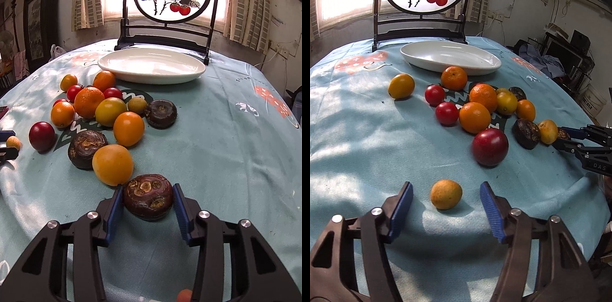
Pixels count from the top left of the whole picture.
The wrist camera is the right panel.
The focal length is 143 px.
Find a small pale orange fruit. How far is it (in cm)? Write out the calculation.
Pixel: (446, 194)
Edges: (430, 191), (461, 198)
Apparent span = sqrt((461 - 430)^2 + (198 - 191)^2) = 32 px
Physical span: about 2.6 cm
Distance from the camera = focal length * physical span / apparent span = 143 * 2.6 / 32 = 11.6 cm
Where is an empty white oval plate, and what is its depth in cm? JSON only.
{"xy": [451, 57], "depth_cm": 34.2}
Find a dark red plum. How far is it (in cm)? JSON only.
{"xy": [490, 147], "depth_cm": 13.3}
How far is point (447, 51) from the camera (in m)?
0.369
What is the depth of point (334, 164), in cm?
12.4
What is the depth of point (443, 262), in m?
0.088
